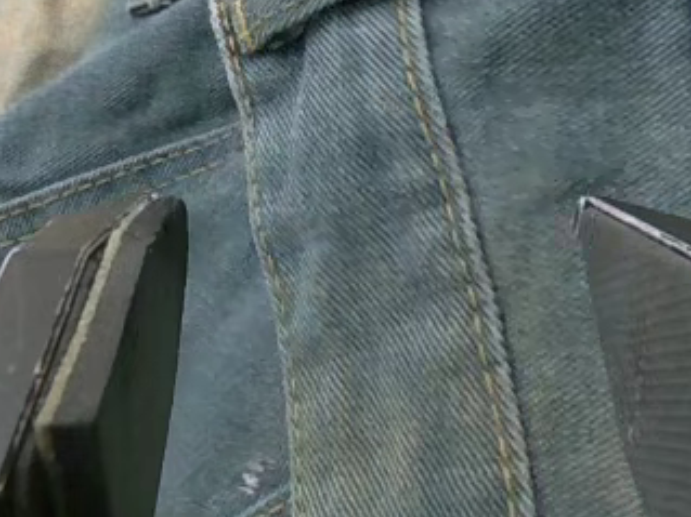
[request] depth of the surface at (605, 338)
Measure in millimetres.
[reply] roughly 97 mm
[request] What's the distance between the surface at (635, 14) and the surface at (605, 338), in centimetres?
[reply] roughly 6.3 cm
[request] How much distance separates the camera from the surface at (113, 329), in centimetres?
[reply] roughly 6.7 cm
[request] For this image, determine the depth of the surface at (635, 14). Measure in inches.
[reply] roughly 5.2 in
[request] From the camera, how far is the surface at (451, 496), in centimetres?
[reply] roughly 12.2 cm
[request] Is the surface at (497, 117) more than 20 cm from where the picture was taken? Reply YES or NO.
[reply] NO
